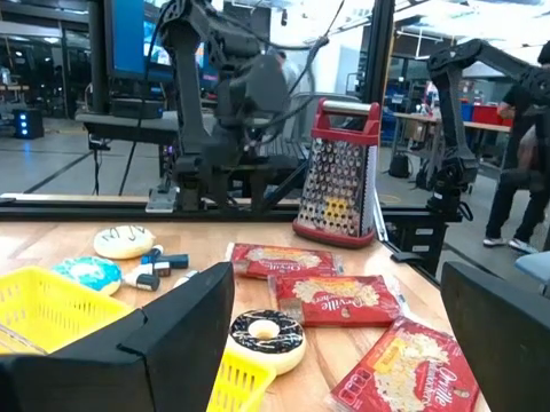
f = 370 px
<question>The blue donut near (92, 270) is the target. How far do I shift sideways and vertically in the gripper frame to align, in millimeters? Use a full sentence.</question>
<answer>The alignment correction needed for the blue donut near (92, 270) in gripper coordinates is 268 mm left and 167 mm down.</answer>
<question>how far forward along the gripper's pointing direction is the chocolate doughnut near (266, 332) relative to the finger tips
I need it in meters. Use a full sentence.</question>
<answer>Looking down the gripper's axis, the fingertips are behind the chocolate doughnut near (266, 332) by 0.21 m.</answer>
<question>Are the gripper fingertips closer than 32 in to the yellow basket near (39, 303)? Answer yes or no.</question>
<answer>yes</answer>
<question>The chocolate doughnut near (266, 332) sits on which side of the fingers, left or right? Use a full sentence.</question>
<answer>To bring the tool in line with the chocolate doughnut near (266, 332), nudge it left.</answer>
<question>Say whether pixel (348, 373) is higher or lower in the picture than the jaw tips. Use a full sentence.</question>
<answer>Pixel (348, 373) is lower in the picture.</answer>
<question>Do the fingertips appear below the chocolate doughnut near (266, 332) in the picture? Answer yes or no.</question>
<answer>No.</answer>
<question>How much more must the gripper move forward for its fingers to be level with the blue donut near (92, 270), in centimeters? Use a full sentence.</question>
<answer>Counting only the direction the gripper points, the blue donut near (92, 270) is ahead of the jaw tips by 30 cm.</answer>
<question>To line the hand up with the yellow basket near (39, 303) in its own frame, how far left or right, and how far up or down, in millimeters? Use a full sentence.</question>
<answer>The sideways and vertical offset from the gripper's axis to the yellow basket near (39, 303) is 284 mm left and 166 mm down.</answer>
